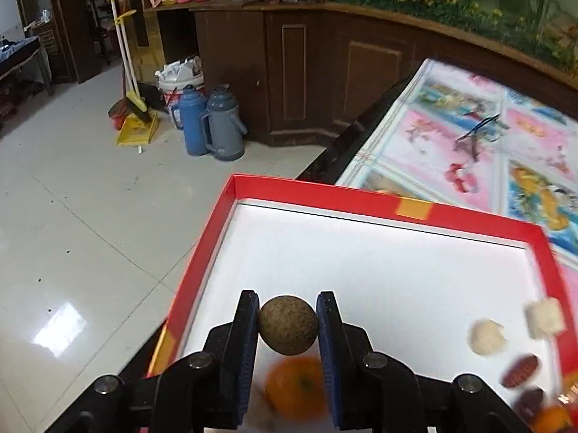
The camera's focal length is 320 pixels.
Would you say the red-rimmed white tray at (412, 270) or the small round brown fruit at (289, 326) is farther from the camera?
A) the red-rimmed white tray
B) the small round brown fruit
A
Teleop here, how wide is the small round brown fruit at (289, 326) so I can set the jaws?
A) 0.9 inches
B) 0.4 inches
A
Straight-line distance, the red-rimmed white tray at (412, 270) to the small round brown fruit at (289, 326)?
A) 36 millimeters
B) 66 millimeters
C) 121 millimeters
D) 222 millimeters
C
